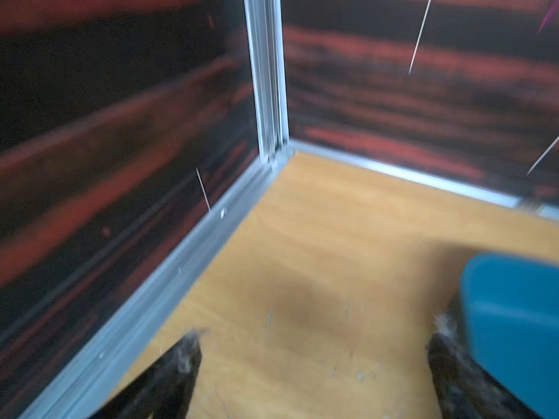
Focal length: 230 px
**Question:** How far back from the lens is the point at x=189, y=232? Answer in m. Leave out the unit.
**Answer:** 0.394

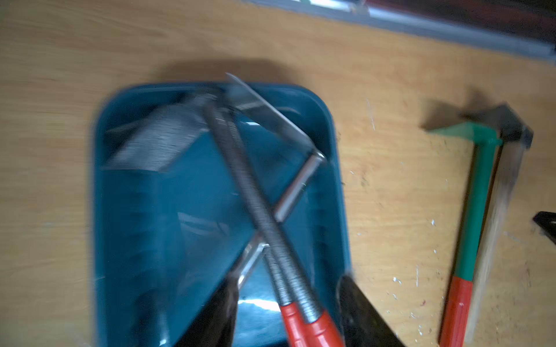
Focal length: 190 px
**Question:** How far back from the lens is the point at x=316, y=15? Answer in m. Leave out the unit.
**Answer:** 0.316

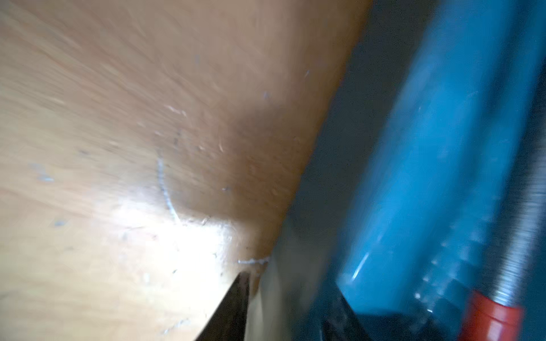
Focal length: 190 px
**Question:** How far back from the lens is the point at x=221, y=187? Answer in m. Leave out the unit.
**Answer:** 0.113

